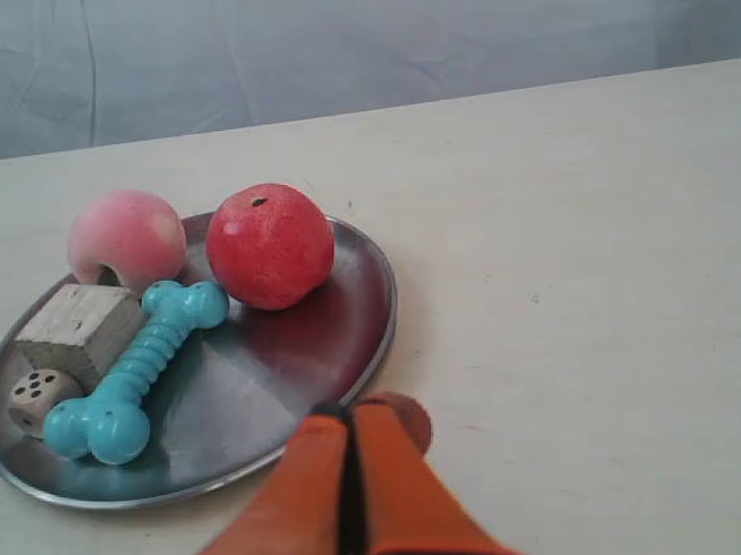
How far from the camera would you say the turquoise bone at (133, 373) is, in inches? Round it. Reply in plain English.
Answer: From the viewpoint of this photo, the turquoise bone at (133, 373) is 15 in away.
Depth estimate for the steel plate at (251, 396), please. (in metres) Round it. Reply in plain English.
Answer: The camera sees the steel plate at (251, 396) at a depth of 0.37 m.
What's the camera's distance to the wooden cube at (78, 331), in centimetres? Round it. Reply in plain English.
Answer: In camera coordinates, the wooden cube at (78, 331) has a depth of 37 cm.
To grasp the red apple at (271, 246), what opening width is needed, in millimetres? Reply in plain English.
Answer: A grasp on the red apple at (271, 246) requires a jaw opening of about 79 mm.
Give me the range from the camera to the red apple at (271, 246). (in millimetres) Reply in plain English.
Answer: From the lens, the red apple at (271, 246) is about 388 mm away.
